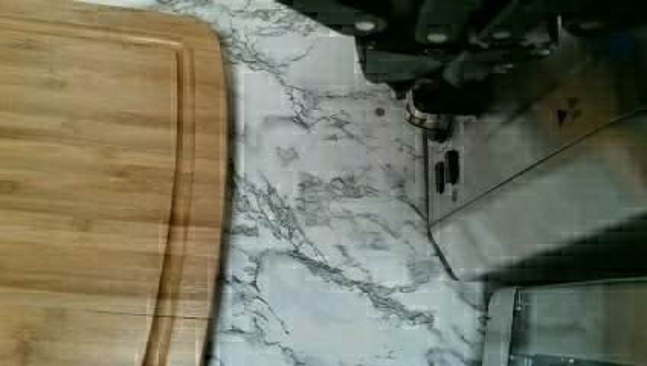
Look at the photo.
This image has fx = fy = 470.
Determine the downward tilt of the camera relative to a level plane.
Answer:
72°
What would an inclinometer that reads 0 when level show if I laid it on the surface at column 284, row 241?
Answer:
0°
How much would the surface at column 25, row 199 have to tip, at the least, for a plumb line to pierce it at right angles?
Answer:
0°
